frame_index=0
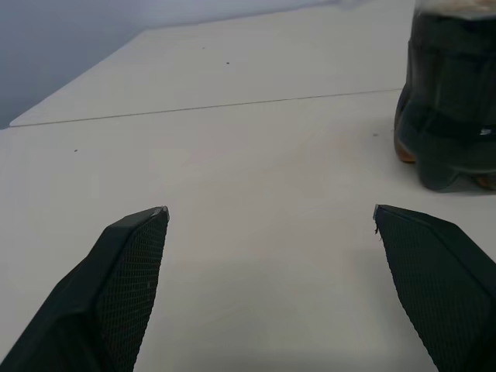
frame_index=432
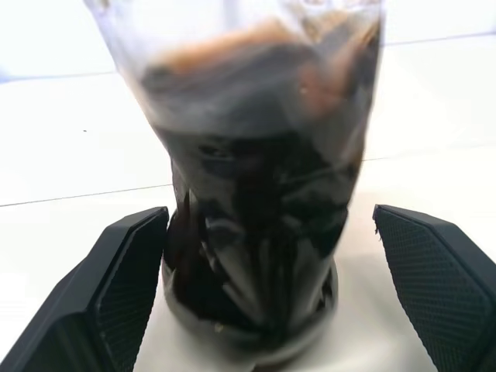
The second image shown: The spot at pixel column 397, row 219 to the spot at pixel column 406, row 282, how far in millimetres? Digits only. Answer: 17
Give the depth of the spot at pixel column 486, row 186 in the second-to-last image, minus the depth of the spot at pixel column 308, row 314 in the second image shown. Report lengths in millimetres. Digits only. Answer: 64
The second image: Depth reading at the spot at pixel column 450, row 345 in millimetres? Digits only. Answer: 65
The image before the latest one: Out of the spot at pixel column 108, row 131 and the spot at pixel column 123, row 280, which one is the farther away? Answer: spot at pixel column 108, row 131
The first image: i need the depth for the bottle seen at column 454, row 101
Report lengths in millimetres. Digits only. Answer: 127
